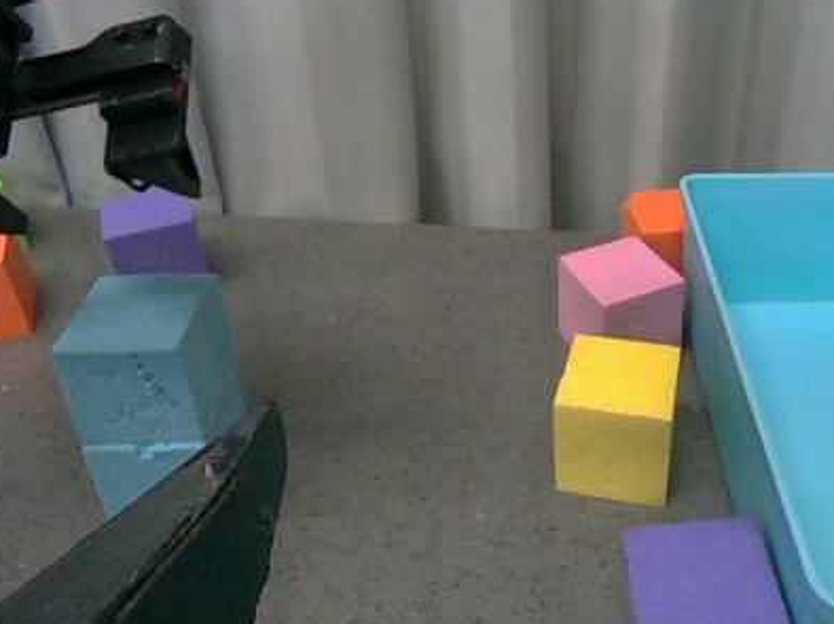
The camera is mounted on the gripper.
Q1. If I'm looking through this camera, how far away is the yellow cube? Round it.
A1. 43 cm

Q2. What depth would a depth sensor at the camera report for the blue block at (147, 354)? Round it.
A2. 37 cm

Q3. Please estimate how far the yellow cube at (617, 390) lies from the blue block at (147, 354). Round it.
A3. 22 cm

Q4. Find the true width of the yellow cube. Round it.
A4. 6 cm

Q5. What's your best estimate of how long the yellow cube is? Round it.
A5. 8 cm

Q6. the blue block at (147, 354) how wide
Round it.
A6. 9 cm

